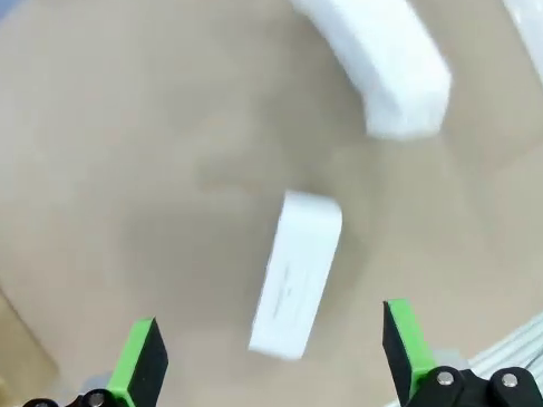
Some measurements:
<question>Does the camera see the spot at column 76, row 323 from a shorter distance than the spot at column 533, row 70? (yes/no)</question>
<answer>No</answer>
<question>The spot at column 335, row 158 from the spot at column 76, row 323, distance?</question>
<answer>Roughly 333 mm</answer>
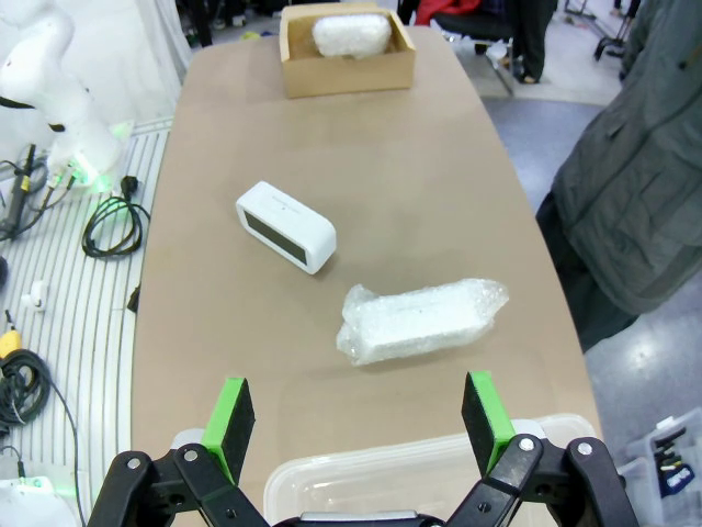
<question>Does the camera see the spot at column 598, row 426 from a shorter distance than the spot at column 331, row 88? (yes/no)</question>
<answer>Yes</answer>
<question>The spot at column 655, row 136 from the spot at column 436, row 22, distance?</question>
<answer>Roughly 1784 mm</answer>
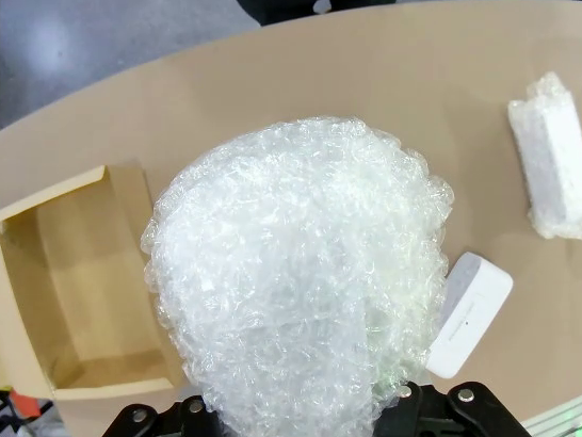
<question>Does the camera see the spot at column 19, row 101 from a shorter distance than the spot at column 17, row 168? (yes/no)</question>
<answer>No</answer>
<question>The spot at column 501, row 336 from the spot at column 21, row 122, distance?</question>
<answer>Roughly 723 mm</answer>
